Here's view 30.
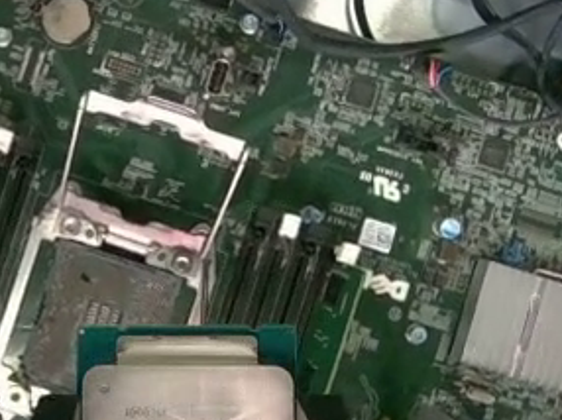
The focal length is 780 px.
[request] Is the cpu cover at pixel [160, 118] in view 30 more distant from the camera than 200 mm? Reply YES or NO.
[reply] YES.
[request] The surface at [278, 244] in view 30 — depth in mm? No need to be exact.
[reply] 311 mm.
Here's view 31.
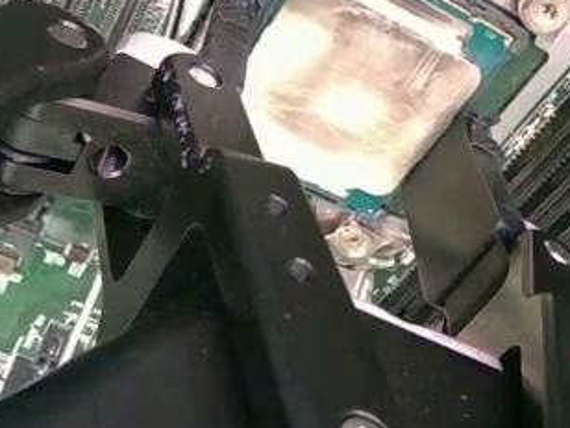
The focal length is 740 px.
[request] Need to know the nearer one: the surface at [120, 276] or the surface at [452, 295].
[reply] The surface at [120, 276].
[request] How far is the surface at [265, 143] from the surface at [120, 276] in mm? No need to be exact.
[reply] 57 mm.
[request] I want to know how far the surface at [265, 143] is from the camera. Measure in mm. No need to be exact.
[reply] 154 mm.
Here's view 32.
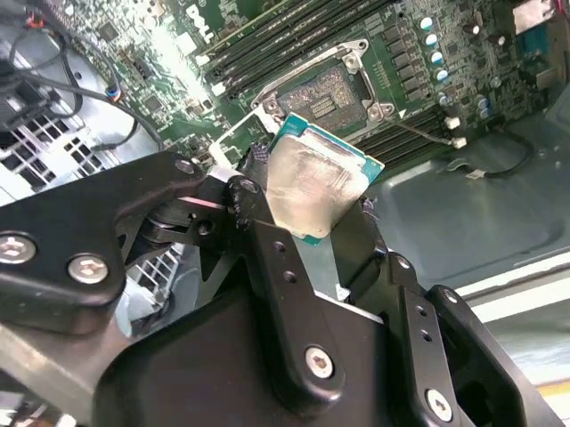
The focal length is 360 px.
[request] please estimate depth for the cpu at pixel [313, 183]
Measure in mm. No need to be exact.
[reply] 145 mm.
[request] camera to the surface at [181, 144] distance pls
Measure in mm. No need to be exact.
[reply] 314 mm.
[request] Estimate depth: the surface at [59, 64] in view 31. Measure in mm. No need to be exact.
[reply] 97 mm.
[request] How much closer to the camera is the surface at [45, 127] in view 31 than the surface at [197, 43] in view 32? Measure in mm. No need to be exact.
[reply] 169 mm.
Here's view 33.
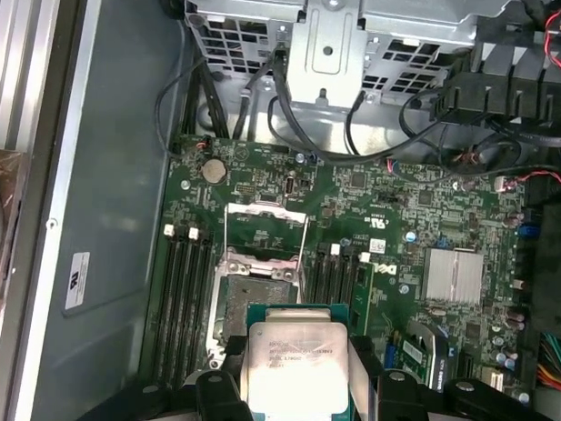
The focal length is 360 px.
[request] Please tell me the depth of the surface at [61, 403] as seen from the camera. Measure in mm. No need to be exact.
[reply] 198 mm.
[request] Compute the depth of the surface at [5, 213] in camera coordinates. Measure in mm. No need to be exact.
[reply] 323 mm.
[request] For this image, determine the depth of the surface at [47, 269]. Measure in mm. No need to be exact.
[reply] 157 mm.
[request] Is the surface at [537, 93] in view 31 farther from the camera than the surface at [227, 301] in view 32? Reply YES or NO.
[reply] YES.
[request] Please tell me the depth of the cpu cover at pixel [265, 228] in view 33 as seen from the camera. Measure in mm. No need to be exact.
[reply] 306 mm.
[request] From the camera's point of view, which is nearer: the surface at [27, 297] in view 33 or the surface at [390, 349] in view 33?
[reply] The surface at [27, 297] in view 33.
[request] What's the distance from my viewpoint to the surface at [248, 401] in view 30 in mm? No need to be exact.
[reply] 163 mm.
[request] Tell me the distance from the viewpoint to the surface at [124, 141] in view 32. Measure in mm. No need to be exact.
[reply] 315 mm.
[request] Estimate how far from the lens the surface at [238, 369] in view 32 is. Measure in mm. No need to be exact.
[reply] 61 mm.
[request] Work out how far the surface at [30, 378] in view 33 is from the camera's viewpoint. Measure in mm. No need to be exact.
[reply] 153 mm.
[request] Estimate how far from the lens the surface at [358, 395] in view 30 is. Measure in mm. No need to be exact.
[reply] 326 mm.
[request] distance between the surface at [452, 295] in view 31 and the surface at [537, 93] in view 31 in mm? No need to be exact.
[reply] 53 mm.
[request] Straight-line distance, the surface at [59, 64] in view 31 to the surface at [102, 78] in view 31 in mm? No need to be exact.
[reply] 12 mm.
